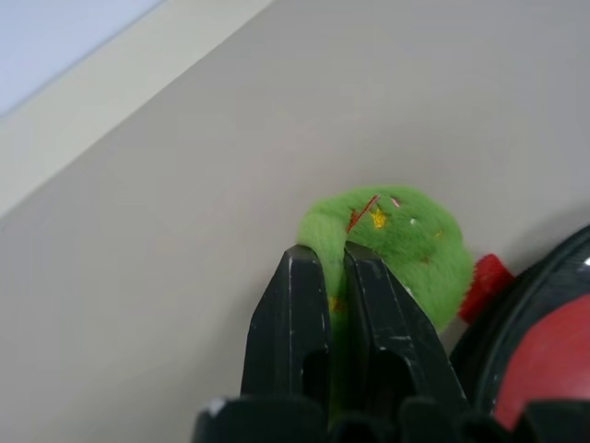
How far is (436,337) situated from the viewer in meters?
0.065

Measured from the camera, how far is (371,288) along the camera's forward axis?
7.3 centimetres

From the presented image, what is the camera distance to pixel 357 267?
0.261 ft

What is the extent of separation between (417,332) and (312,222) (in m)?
0.046

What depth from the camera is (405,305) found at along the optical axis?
0.071 meters

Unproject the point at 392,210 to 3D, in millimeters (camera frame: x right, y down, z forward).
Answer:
(29, -4, 108)

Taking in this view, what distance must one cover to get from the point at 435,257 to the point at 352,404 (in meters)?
0.054

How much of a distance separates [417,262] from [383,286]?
3.9cm

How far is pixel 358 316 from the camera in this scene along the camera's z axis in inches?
2.76

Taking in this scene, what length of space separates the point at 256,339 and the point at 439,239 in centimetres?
6.8

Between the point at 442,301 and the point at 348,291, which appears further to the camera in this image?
the point at 442,301

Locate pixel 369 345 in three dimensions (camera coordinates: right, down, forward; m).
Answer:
(0.013, 0.021, 0.063)

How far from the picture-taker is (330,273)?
0.288 feet

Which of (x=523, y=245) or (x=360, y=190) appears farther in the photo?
(x=523, y=245)

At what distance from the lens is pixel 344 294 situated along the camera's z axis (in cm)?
8.4

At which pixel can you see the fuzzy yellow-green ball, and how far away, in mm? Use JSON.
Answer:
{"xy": [392, 245], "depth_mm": 108}

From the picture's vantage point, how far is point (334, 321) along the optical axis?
80 millimetres

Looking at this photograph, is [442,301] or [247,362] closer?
[247,362]
